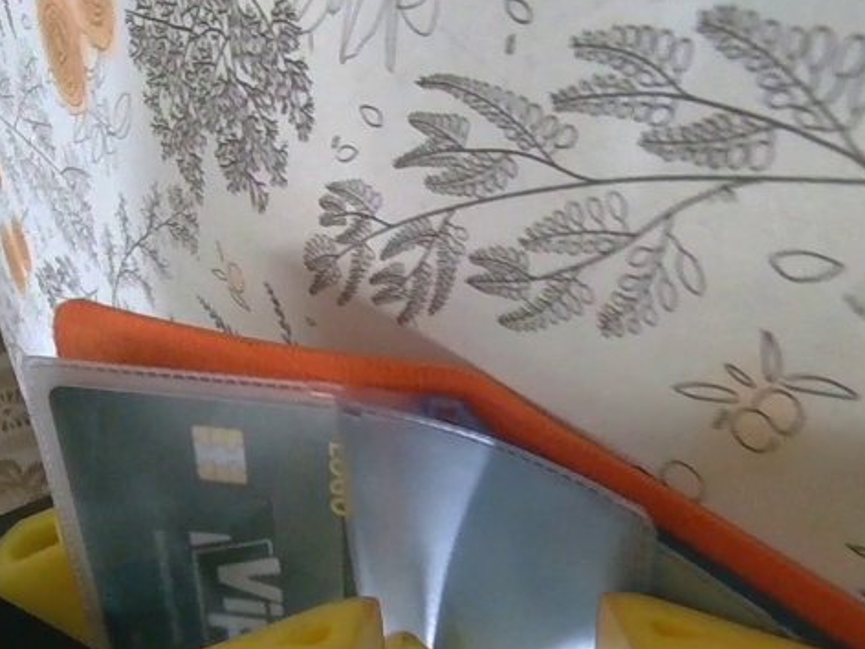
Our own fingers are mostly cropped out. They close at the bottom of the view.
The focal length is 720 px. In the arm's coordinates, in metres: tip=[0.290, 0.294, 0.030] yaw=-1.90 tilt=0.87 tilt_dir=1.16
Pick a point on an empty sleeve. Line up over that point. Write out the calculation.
Empty sleeve: at (479, 543)
Going straight down, the gripper lands at: (555, 590)
Offset right in the picture ≈ -0.013 m
Offset up in the picture ≈ 0.002 m
Picture right, in the arm's axes = (cos(yaw), sin(yaw)) = (cos(-1.90), sin(-1.90)) = (-0.323, -0.946)
Picture up, in the arm's axes = (-sin(yaw), cos(yaw)) = (0.946, -0.323)
Move = offset right × picture right + offset up × picture up = -0.013 × (-0.323, -0.946) + 0.002 × (0.946, -0.323) = (0.006, 0.012) m
New position = tip + move = (0.290, 0.294) + (0.006, 0.012) = (0.296, 0.306) m
Length of the move = √(0.006² + 0.012²) = 0.013 m
Already lined up (within 0.02 m)? 0.013 < 0.02, so yes
